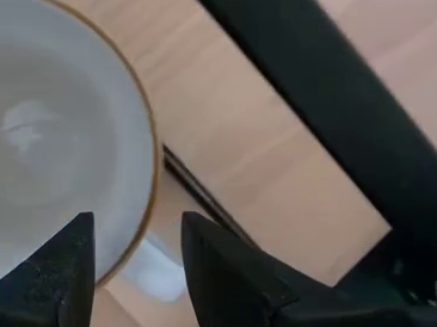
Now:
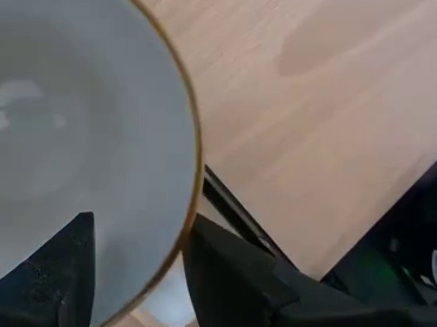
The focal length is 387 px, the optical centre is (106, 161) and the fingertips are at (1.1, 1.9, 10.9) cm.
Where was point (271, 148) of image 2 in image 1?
[269, 172]
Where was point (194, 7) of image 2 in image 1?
[194, 45]
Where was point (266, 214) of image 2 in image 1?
[266, 237]
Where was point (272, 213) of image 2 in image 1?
[272, 232]
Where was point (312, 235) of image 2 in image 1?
[311, 255]
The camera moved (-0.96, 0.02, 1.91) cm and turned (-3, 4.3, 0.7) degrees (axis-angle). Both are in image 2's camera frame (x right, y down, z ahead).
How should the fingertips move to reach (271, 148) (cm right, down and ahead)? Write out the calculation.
Same point in image 1: (269, 172)
Lens distortion: small
With the camera's turn undone = (269, 172) rotated by (3, -4.3, -0.7) degrees = (236, 150)
Disparity in x = 236 - 271 = -35 px
Pixels from centre = 236 - 106 = 130 px
Depth = (focal length * move right - pixels from centre * move ahead) / disparity = (387 * (-0.96) - 130 * 1.91) / (-35) = (-371.52 - 248.3) / (-35) = -619.82 / (-35) = 17.7 cm
Right of the camera = (x - centre x) * depth / focal length = (271 - 106) * 17.7 / 387 = 7.5 cm
Down from the camera = (y - centre y) * depth / focal length = (148 - 161) * 17.7 / 387 = -0.6 cm
From the fingertips = (right, down, depth) - fingertips = (7.5, -0.6, 17.7) - (1.1, 1.9, 10.9) = (6.4, -2.5, 6.8) cm
Between the fingers? no
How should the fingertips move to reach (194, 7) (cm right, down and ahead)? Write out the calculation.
Same point in image 1: (194, 45)
Lens distortion: small
With the camera's turn undone = (194, 45) rotated by (3, -4.3, -0.7) degrees = (164, 23)
Disparity in x = 164 - 194 = -30 px
Pixels from centre = 164 - 106 = 58 px
Depth = (focal length * move right - pixels from centre * move ahead) / disparity = (387 * (-0.96) - 58 * 1.91) / (-30) = (-371.52 - 110.78) / (-30) = -482.3 / (-30) = 16.1 cm
Right of the camera = (x - centre x) * depth / focal length = (194 - 106) * 16.1 / 387 = 3.7 cm
Down from the camera = (y - centre y) * depth / focal length = (7 - 161) * 16.1 / 387 = -6.4 cm
From the fingertips = (right, down, depth) - fingertips = (3.7, -6.4, 16.1) - (1.1, 1.9, 10.9) = (2.6, -8.3, 5.2) cm
Between the fingers? no
